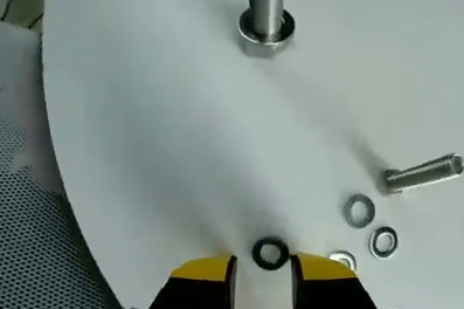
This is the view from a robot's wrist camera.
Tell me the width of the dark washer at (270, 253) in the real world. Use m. I'd say 0.02 m.
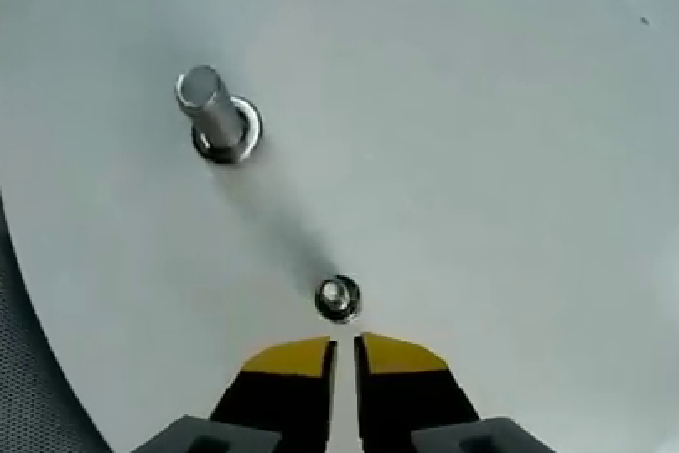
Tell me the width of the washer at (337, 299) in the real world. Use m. I'd say 0.02 m.
